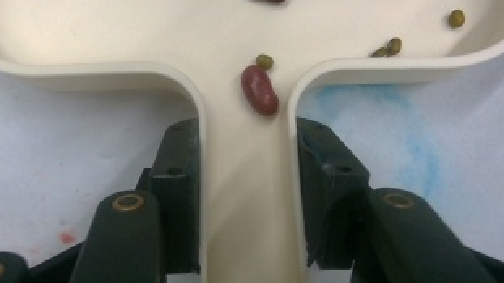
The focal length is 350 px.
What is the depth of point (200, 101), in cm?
9.2
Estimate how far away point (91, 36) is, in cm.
10.7
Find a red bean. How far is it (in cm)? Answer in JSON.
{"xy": [258, 91], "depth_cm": 10.0}
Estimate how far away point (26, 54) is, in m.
0.105
